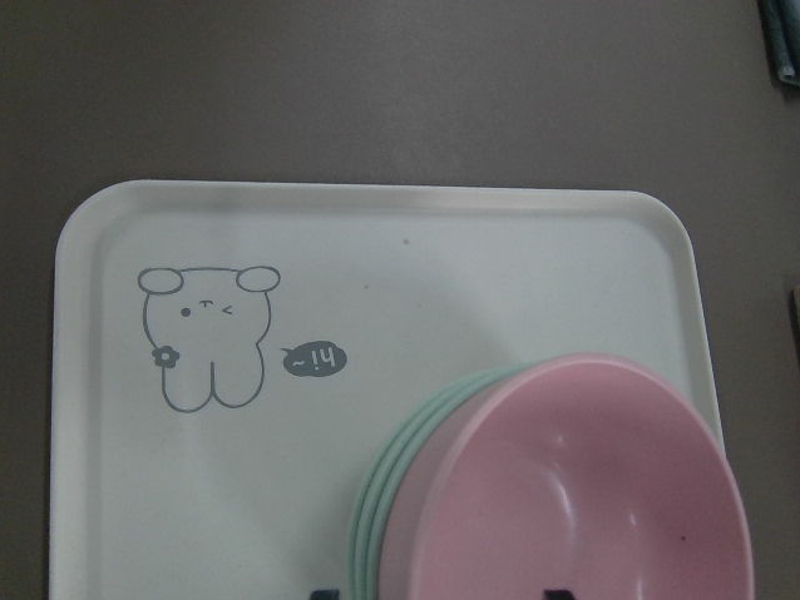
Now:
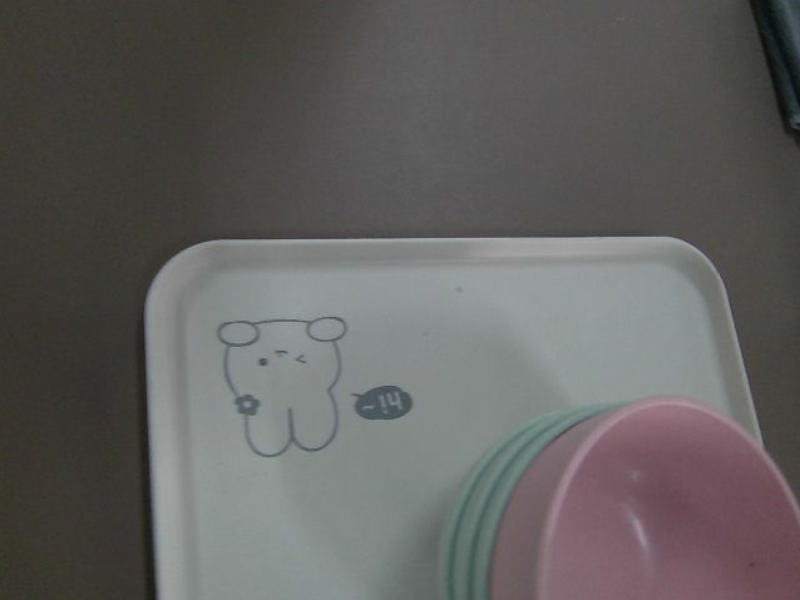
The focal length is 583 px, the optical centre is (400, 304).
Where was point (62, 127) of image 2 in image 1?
out of view
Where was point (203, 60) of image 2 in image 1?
out of view
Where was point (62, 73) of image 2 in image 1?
out of view
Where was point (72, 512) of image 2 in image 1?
out of view
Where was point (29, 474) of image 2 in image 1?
out of view
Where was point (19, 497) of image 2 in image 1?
out of view
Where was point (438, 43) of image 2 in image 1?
out of view
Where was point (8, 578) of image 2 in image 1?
out of view
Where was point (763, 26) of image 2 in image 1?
out of view
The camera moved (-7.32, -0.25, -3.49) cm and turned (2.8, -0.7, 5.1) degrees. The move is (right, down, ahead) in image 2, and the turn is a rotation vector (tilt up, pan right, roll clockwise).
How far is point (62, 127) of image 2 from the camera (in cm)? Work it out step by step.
In image 1: out of view, so can't triangulate
Depth by eye ~ 28.2 cm
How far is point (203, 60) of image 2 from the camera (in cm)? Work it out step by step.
In image 1: out of view, so can't triangulate
Depth by eye ~ 30.8 cm
